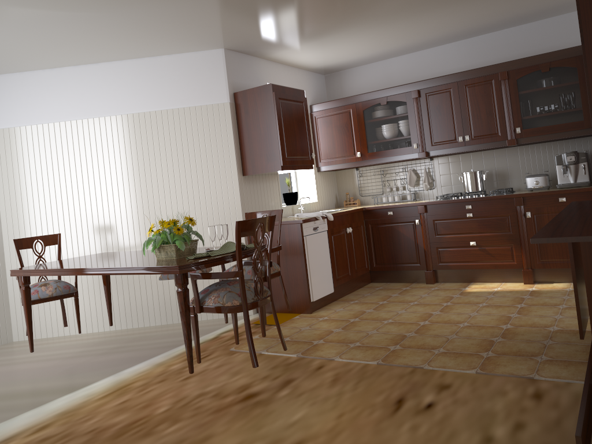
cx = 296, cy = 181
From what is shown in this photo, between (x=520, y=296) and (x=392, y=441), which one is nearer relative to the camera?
(x=392, y=441)

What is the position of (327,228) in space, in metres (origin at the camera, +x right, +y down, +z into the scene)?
(0.29, 0.44, 4.76)

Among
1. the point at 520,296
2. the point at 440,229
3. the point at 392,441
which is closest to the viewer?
the point at 392,441

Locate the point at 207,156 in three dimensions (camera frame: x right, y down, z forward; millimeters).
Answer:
(-807, -226, 4676)

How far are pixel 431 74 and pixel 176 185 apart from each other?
2.97 metres

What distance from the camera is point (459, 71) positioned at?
541 cm

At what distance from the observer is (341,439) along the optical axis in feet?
7.08

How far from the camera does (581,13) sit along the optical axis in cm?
246

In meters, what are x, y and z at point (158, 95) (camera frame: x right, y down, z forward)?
(-1.27, -0.79, 4.71)

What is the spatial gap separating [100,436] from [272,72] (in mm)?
3784

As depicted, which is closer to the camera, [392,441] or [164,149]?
[392,441]

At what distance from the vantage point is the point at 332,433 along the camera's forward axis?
221 centimetres

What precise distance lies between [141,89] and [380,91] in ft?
7.95

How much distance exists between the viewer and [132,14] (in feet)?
11.9

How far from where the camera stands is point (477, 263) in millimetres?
4831

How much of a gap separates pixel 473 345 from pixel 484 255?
1836mm

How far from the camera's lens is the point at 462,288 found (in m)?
4.70

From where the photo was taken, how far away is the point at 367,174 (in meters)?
6.03

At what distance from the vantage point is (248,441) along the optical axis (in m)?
2.23

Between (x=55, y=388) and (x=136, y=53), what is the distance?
2786mm

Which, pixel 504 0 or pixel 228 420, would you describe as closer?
pixel 228 420

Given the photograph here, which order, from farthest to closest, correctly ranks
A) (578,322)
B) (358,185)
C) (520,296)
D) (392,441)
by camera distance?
1. (358,185)
2. (520,296)
3. (578,322)
4. (392,441)

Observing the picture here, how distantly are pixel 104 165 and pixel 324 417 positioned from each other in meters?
3.23
